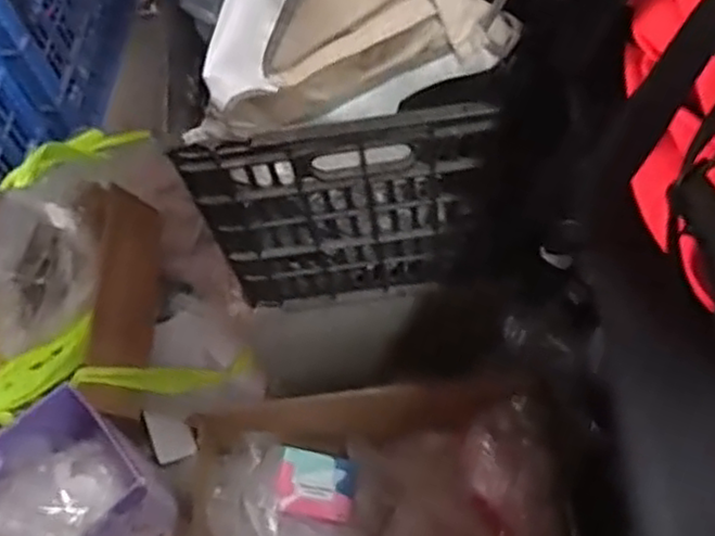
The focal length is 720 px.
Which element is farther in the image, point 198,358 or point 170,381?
point 198,358

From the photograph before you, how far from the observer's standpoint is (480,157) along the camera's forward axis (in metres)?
0.655

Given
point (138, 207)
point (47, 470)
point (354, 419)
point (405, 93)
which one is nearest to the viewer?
point (405, 93)

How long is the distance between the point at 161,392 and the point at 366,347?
32.7 centimetres

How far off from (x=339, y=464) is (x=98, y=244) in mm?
510

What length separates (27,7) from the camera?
1.414 metres

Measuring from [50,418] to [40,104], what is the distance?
74.1cm

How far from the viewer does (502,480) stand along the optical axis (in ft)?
2.732

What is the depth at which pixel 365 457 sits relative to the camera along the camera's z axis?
3.293 ft

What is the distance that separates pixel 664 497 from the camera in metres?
0.382

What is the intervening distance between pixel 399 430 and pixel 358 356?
185mm

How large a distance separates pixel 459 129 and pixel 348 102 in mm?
103

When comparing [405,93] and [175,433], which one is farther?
[175,433]

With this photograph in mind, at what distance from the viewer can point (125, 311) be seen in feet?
3.729

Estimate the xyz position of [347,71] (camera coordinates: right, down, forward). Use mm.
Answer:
(-8, -178, 665)

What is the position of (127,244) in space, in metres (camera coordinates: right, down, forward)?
(-0.368, -0.036, 1.183)

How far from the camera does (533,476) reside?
0.811 m

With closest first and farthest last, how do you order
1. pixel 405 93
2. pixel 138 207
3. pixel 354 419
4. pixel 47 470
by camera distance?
pixel 405 93
pixel 47 470
pixel 354 419
pixel 138 207

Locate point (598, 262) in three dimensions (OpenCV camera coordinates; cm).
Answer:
(15.7, -0.4, 45.8)

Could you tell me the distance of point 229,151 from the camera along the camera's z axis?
62.6 centimetres

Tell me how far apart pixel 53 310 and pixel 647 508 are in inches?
39.92

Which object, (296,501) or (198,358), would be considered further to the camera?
(198,358)

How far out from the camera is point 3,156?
1.338 meters
